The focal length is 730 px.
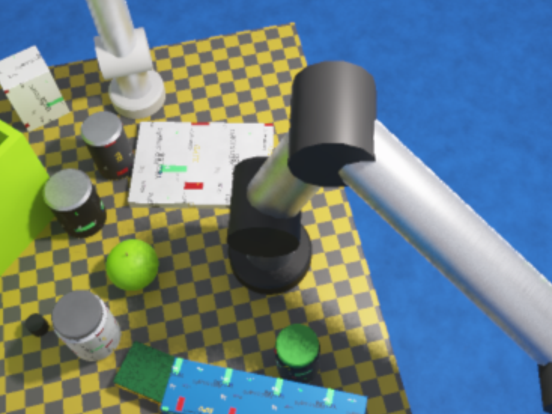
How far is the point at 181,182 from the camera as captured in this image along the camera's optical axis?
4.108 feet

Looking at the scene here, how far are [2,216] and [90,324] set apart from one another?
232 millimetres

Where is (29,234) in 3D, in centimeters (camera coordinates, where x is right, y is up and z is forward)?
(-39.8, -4.3, 121.7)

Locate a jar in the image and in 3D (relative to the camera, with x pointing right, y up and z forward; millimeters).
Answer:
[86,325], at (-261, -163, 1042)

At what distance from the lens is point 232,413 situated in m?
0.77

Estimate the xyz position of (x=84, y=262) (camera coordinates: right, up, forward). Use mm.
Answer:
(-308, -89, 1214)

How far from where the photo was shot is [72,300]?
1.06 m

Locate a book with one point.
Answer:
(193, 161)

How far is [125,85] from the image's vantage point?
127.6 centimetres

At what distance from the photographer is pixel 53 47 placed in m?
2.40

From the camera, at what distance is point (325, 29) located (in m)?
2.40

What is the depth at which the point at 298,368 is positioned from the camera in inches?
40.28

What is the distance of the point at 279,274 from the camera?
3.783ft

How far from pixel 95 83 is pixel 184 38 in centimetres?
107.2
